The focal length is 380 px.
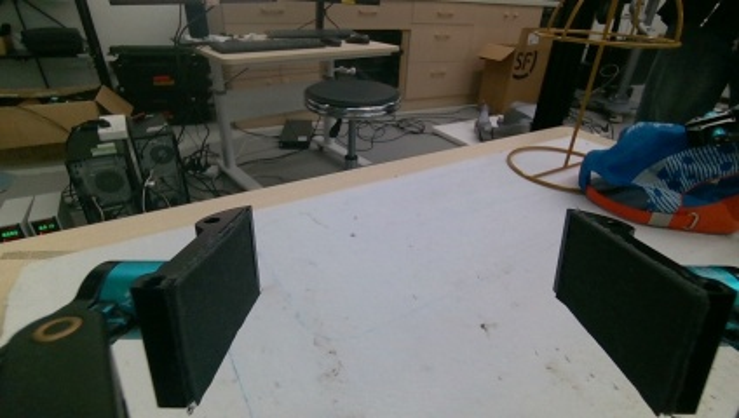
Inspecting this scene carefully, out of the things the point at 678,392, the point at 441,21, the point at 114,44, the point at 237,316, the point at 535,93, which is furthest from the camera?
the point at 535,93

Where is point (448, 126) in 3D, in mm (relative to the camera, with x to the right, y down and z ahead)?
(561, -590, 2688)

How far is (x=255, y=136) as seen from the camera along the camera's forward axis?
243.8cm

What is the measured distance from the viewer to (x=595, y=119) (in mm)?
3061

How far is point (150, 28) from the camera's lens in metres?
2.46

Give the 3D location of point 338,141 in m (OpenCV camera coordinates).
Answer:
(-0.193, -0.421, 2.372)

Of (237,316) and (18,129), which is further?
(18,129)

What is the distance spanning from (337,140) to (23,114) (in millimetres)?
1596

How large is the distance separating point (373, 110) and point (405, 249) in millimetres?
862

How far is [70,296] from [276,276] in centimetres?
15.8

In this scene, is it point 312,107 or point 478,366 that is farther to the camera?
point 312,107

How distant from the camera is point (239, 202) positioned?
0.45m

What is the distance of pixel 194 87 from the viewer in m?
2.46

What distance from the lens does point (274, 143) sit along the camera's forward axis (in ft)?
7.72

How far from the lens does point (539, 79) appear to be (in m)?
2.91

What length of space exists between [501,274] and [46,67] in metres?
3.00

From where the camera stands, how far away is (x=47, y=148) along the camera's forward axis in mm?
2003
